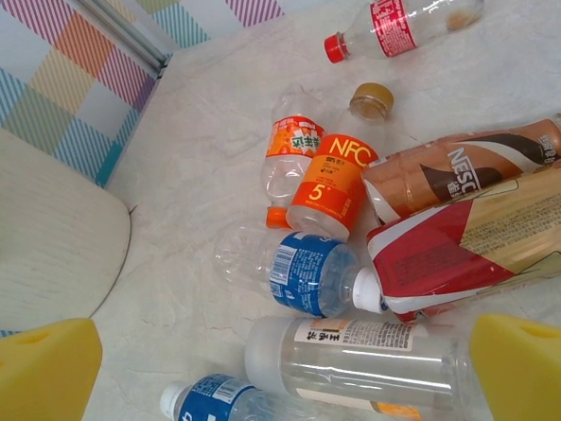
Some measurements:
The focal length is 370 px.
How far off are the gripper fingertips from the orange-capped bottle @ 297,146? Tell me briefly.
The gap is 0.286 meters.
In this camera frame, is the red-labelled bottle @ 395,9 above or below where the gripper is pointing, i.e. should it move up or down? Tell me briefly.
Camera frame says up.
The blue-labelled bottle @ 310,270 — how far ahead of the fingertips along the approach axis? Tell me briefly.
Around 0.157 meters to go.
Are the gripper fingertips closer than 0.089 meters to the brown Nescafe bottle @ 462,174? Reply YES or NO.
NO
Can you tell me the distance from the gripper's fingers to the orange NFC bottle @ 335,180? Tell me briefly.
approx 0.229 meters
What is the projected distance from the fingertips to the red-labelled bottle @ 395,9 along the approach direction? Tell me briefly.
Around 0.342 meters forward.
